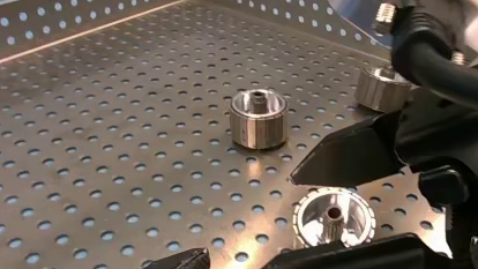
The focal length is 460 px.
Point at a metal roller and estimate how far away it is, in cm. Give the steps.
Location: (256, 109)
Opposite edges: (256, 89), (259, 149)
Apparent size = sqrt((259 - 256)^2 + (149 - 89)^2) = 60 px
Actual size ≈ 3.8 cm
Distance from the camera = focal length * actual size / apparent size = 460 * 3.8 / 60 = 29.1 cm
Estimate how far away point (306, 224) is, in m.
0.209
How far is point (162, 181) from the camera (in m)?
0.247
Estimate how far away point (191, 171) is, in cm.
25.5
